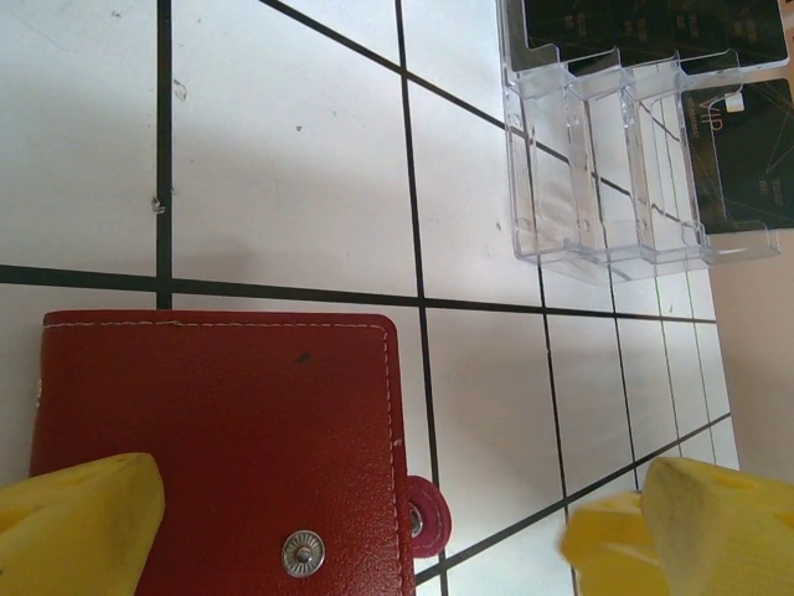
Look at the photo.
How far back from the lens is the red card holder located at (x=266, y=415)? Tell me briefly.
Roughly 10.3 centimeters.
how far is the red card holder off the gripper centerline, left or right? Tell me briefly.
Close to 2.8 centimeters left.
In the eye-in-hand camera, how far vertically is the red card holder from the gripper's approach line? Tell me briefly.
About 0.5 centimeters up.
